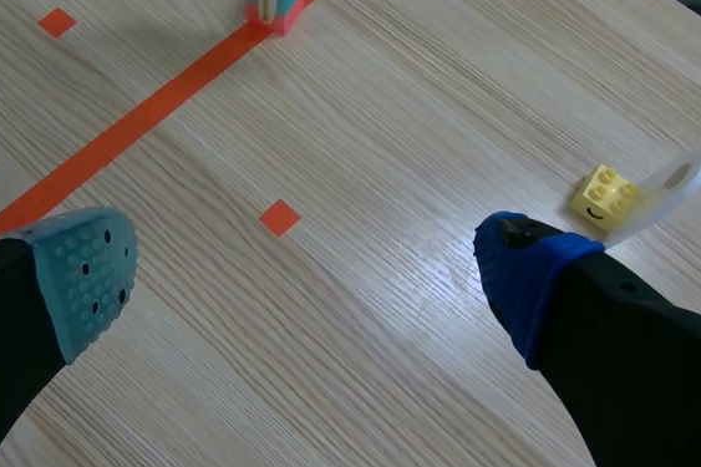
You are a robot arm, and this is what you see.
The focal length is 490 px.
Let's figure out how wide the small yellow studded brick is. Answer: around 36 mm
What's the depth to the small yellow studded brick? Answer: around 342 mm
